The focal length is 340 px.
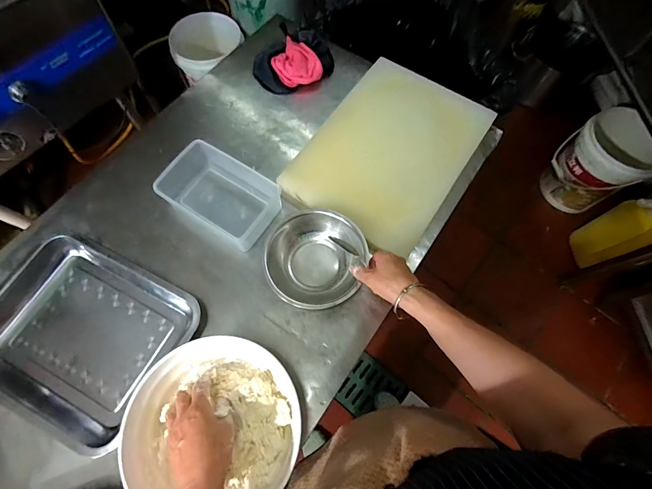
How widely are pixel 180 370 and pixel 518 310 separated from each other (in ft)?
4.742

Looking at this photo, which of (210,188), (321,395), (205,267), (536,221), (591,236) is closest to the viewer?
(321,395)

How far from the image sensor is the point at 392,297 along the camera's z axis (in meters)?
0.473

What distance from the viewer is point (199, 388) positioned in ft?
1.411

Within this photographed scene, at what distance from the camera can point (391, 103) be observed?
66.1 centimetres

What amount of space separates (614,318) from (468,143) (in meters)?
1.151

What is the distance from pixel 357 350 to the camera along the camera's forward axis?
1.765 ft

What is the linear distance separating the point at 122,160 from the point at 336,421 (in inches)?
40.49

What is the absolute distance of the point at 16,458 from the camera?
0.462m

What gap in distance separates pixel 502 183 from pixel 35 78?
176.8 cm

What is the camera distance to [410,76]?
69.6 centimetres

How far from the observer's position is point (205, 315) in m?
0.555

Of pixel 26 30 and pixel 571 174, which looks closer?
pixel 26 30

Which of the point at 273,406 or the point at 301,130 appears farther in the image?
the point at 301,130

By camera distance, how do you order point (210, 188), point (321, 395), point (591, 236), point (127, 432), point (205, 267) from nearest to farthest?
point (127, 432)
point (321, 395)
point (205, 267)
point (210, 188)
point (591, 236)

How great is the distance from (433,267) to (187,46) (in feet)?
4.691

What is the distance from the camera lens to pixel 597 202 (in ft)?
4.265

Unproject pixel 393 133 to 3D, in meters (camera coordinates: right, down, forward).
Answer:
(0.129, -0.212, 0.646)

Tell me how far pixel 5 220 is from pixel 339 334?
4.435 feet

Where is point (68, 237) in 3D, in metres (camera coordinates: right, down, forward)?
(-0.422, -0.011, 0.553)

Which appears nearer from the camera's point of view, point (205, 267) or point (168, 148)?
point (205, 267)

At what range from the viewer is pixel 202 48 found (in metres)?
1.504

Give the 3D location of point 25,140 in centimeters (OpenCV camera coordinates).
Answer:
(-93.5, -32.4, 105.3)
